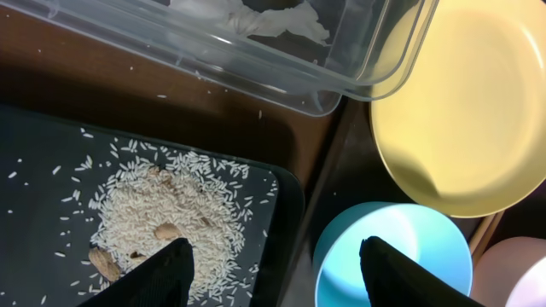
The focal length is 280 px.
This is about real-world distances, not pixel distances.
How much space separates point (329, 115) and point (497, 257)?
0.193 metres

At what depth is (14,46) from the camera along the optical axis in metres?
0.181

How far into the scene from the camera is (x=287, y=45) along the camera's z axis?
0.203 metres

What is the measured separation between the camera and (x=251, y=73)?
0.667 feet

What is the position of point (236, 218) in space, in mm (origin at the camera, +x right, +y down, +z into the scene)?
(-30, 50, 215)

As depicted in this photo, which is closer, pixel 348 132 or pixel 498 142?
pixel 348 132

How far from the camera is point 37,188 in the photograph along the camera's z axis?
190mm

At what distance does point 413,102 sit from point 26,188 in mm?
294

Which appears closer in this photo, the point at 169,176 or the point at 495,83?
the point at 169,176

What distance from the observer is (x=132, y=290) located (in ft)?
0.209

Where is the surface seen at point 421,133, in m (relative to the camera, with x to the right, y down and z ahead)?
(0.122, -0.017, 0.230)

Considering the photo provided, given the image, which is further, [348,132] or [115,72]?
[348,132]

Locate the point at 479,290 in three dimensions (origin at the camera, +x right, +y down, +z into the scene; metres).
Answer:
(0.177, 0.118, 0.237)

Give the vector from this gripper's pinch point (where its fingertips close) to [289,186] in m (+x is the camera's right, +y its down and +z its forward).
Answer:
(0.012, -0.009, 0.120)

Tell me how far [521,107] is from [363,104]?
146 millimetres

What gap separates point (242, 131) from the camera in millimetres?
211

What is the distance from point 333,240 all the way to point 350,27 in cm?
15.6

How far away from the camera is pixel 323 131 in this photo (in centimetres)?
22.0

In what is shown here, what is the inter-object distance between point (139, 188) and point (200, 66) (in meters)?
0.098

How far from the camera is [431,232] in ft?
0.701

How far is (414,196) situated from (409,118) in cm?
6.3

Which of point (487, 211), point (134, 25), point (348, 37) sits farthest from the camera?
point (487, 211)

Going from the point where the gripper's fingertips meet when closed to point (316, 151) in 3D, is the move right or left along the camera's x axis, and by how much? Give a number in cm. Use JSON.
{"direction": "right", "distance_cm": 3.3}

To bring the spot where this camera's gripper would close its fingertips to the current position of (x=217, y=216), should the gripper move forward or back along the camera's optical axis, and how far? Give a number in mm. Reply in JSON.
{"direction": "forward", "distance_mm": 114}

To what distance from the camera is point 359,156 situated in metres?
0.225

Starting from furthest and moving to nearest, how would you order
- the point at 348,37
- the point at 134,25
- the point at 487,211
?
1. the point at 487,211
2. the point at 348,37
3. the point at 134,25

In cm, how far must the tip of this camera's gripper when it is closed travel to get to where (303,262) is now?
14.6
